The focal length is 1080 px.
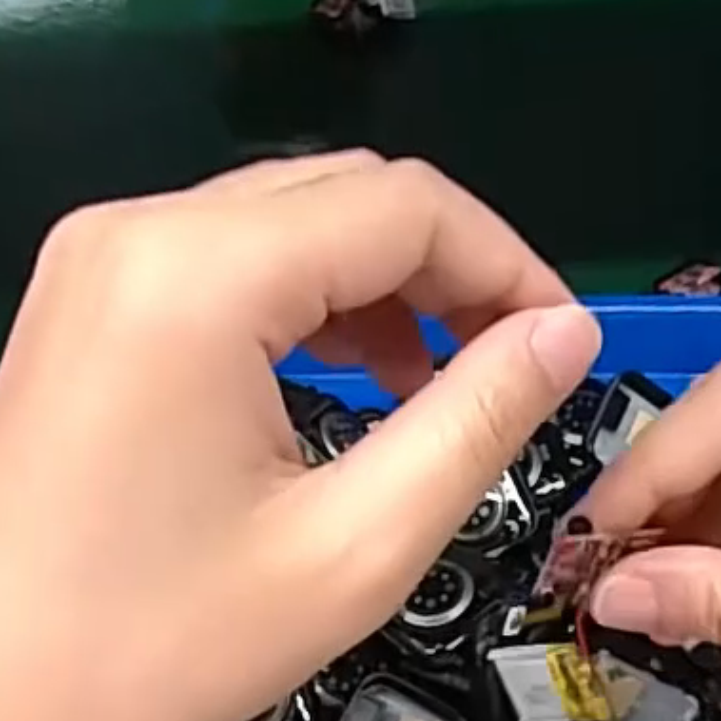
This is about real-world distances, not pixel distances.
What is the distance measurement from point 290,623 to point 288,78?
1.236m

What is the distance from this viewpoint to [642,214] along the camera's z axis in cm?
226.2

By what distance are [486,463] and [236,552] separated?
0.135 ft

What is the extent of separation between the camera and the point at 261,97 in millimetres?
1320

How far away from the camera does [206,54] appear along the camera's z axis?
1277 mm

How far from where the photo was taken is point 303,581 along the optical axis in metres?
0.144

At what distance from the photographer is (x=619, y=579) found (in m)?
0.205

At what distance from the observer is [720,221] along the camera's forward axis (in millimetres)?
2246

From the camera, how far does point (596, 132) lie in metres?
2.213

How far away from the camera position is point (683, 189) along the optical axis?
223.2 centimetres

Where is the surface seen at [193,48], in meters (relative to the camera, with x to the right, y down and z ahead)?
(-0.191, -0.349, 1.272)

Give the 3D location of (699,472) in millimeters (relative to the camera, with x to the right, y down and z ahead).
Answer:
(62, 21, 197)

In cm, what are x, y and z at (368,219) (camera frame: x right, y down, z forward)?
(0.1, -1.9, 15.4)

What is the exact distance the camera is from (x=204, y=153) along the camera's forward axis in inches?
52.76

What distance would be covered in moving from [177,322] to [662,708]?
233 mm
